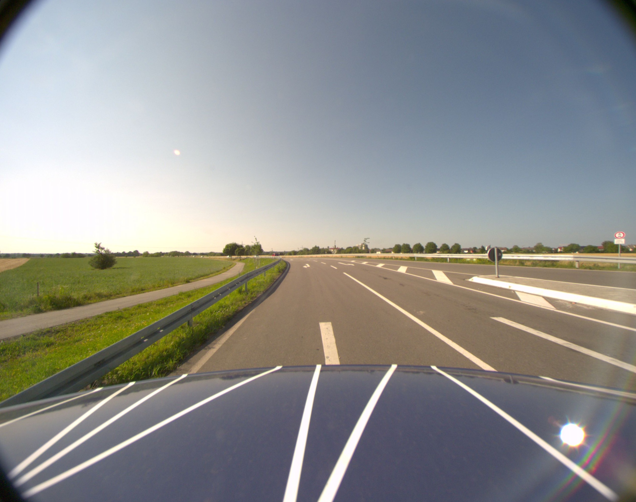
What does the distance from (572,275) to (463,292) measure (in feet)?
24.8

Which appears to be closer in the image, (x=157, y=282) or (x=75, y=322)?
(x=75, y=322)

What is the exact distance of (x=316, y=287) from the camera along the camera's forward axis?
9828 mm

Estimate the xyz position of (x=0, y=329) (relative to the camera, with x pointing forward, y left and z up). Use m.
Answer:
(7.54, 10.77, -2.55)

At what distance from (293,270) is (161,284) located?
498 inches

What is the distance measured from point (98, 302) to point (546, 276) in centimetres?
2305

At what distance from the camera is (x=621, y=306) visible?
16.7ft

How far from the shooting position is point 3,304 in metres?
10.1

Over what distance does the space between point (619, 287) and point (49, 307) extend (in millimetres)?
22703

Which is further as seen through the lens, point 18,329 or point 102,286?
point 102,286

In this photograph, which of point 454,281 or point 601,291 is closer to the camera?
point 601,291

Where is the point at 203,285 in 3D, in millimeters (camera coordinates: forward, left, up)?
(20651, 10668, -2940)

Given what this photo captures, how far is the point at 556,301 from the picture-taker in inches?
240

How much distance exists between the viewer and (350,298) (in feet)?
24.8

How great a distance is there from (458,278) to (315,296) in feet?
24.9

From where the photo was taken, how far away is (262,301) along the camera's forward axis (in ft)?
25.2

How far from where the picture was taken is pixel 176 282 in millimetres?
22189

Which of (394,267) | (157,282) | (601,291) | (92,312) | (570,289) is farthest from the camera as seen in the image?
(157,282)

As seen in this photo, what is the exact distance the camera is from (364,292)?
335 inches

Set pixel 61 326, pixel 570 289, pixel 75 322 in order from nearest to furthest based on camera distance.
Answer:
1. pixel 570 289
2. pixel 61 326
3. pixel 75 322

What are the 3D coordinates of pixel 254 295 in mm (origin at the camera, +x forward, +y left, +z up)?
(8456, 2450, -1606)

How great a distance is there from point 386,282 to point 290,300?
510cm

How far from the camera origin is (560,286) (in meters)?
7.39
